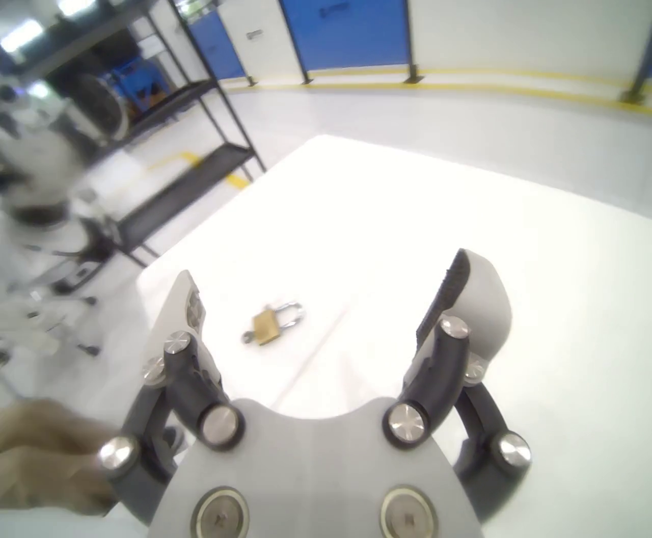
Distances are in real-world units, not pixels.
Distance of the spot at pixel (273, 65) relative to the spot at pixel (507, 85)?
Looks like 9.8ft.
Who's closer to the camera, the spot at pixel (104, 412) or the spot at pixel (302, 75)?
The spot at pixel (104, 412) is nearer the lens.
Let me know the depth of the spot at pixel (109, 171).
Around 10.0ft.
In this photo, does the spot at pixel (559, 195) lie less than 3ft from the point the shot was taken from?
Yes.
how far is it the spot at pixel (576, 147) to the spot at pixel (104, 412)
About 8.4ft apart.
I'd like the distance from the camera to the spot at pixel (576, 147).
Estimated at 3.5ft.
